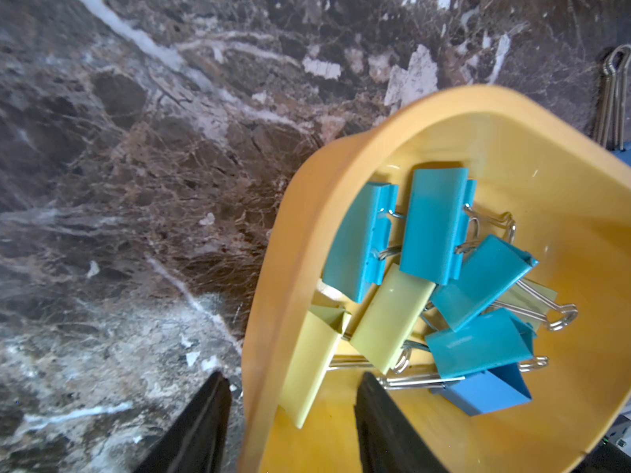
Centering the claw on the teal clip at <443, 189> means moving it 2.7 inches right and 2.0 inches up.
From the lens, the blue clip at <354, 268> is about 4.8 inches away.
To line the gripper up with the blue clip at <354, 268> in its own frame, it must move 0.8 inches up.
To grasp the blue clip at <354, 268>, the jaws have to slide right.
